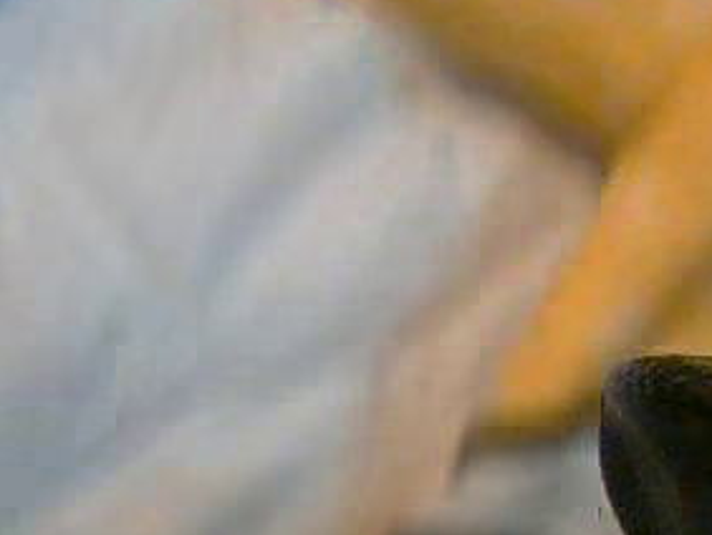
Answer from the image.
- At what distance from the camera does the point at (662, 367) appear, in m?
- 0.102 metres.
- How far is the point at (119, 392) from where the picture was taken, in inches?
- That's 8.2 inches.
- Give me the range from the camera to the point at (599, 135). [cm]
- About 23.4 centimetres.
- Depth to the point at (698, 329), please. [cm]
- Somewhere near 19.9 centimetres.
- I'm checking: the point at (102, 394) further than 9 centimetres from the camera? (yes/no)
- yes
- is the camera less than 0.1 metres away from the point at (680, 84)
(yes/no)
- no
